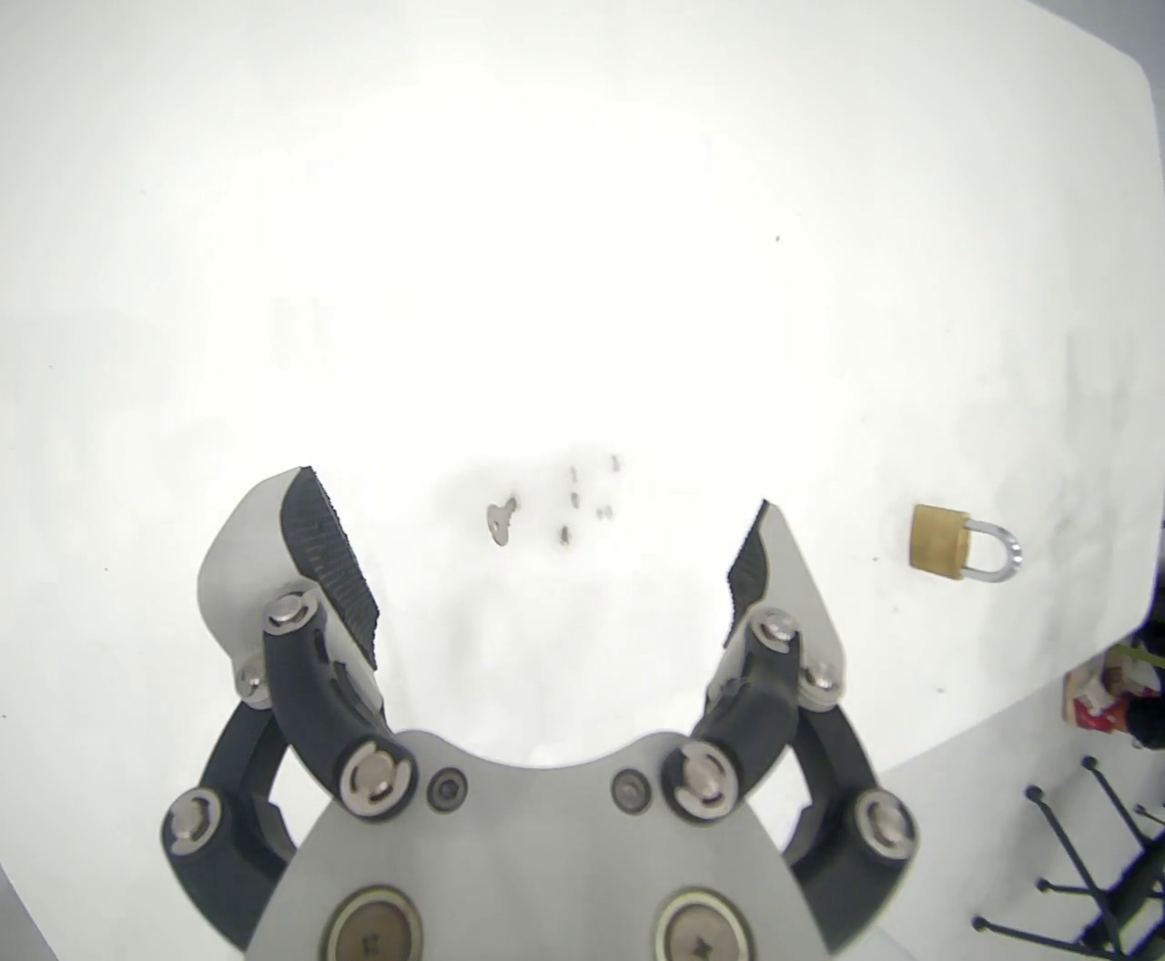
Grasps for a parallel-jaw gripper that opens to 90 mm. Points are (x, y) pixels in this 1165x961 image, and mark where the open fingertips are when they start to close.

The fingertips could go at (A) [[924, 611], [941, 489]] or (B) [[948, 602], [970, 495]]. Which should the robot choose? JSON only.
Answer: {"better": "B", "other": "misses"}

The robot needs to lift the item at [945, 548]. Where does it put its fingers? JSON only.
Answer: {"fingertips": [[951, 606], [970, 489]]}

